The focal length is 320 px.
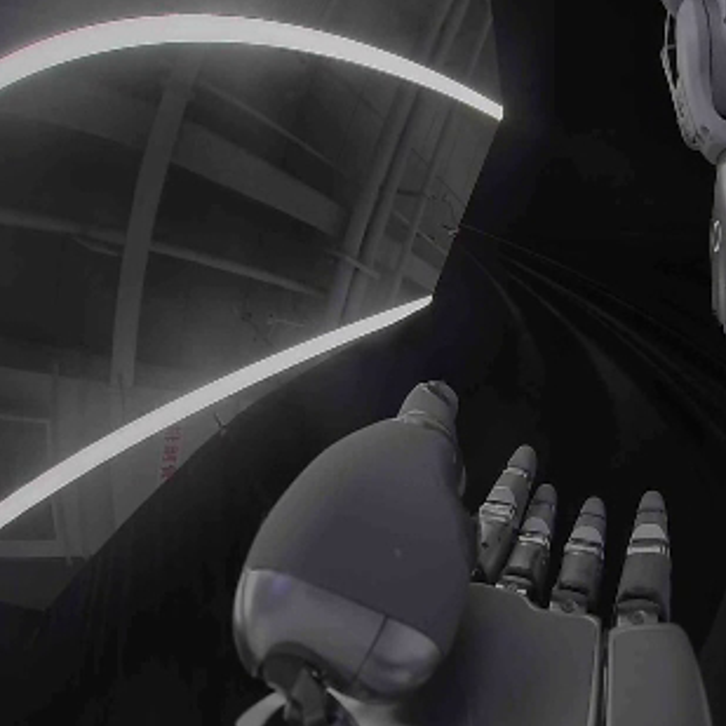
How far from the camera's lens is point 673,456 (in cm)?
53.5

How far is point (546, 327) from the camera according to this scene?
92.1 cm

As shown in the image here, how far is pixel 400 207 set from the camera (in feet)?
7.941

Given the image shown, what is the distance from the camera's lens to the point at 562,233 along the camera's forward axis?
1.001 metres

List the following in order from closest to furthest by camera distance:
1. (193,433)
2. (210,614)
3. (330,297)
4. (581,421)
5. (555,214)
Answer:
(210,614) < (581,421) < (555,214) < (193,433) < (330,297)

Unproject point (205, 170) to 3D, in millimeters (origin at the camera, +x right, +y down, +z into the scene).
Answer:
(-914, -860, 1591)

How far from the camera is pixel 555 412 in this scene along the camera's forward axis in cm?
78.4

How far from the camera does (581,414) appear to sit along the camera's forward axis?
2.411 ft

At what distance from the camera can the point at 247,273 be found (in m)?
1.981

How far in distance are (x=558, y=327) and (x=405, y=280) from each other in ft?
5.779

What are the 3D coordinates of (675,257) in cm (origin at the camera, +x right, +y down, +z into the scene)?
(97.9, -30.8, 65.9)

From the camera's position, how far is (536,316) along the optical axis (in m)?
0.960

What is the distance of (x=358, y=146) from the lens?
2.368m

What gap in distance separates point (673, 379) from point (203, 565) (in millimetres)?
1310

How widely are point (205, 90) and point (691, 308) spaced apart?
8.144ft

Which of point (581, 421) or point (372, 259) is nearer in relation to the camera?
point (581, 421)

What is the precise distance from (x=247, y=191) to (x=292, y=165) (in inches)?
18.74

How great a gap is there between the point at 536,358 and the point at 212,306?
1992mm

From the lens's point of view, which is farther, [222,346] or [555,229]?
[222,346]

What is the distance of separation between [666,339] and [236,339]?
244.0 centimetres

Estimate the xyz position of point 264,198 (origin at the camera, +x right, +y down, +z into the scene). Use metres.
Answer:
(-0.631, -0.808, 1.851)

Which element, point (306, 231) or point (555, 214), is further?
point (306, 231)

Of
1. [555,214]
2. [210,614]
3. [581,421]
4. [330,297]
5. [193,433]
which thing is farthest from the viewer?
[330,297]
